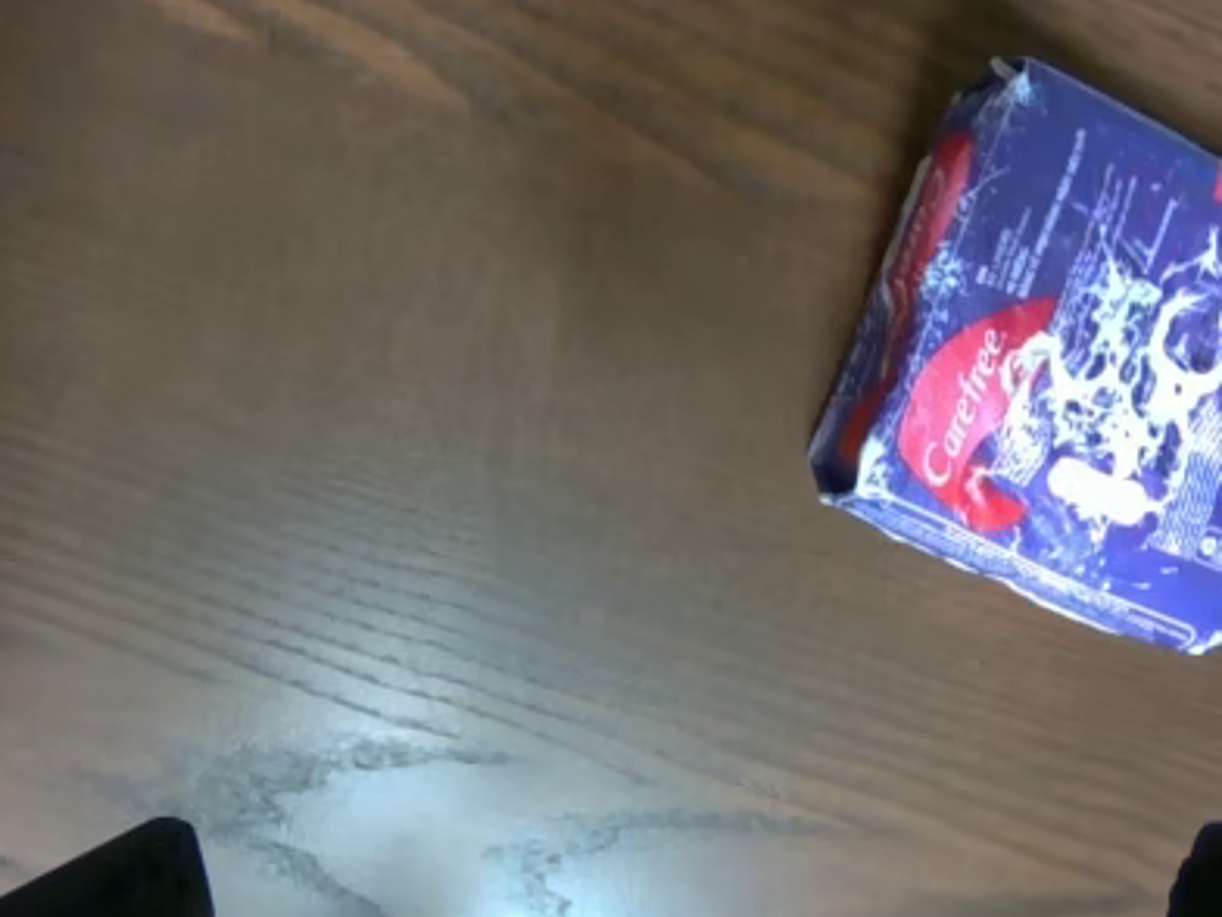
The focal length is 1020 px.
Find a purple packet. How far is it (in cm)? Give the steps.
Position in the image: (1070, 407)
Endpoints: (1000, 581), (1178, 138)
Span in pixels = sqrt((1178 - 1000)^2 + (581 - 138)^2) = 477 px
True span: about 12.4 cm
Depth = focal length * true span / span in pixels = 1020 * 12.4 / 477 = 26.5 cm
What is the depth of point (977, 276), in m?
0.253
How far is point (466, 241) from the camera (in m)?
0.294
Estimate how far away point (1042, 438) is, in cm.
25.7
